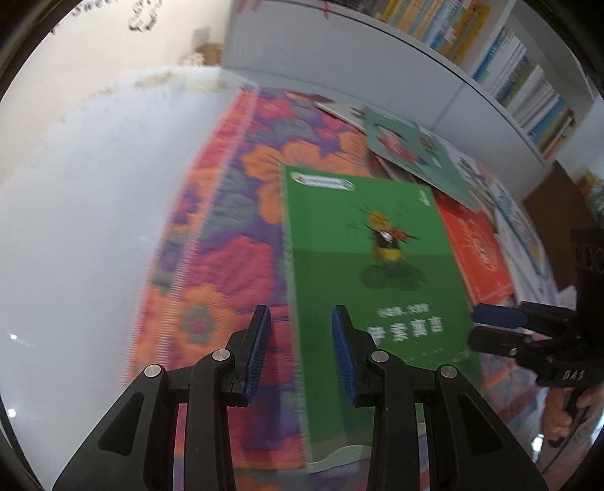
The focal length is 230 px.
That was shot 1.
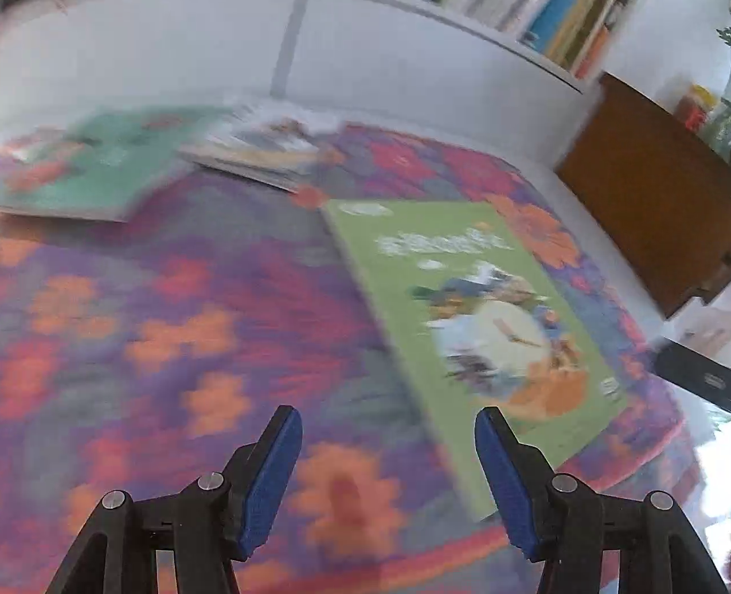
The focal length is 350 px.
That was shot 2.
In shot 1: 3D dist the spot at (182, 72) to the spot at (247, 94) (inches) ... 8.1
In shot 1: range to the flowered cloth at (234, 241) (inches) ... 5.6
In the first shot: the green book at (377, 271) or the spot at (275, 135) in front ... green book at (377, 271)
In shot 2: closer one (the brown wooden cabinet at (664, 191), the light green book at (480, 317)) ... light green book
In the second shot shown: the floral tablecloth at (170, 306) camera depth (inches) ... 6.6
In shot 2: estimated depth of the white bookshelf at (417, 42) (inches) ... 15.2
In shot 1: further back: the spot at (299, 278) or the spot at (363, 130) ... spot at (363, 130)
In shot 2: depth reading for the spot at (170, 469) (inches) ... 4.6
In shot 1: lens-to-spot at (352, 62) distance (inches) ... 13.1
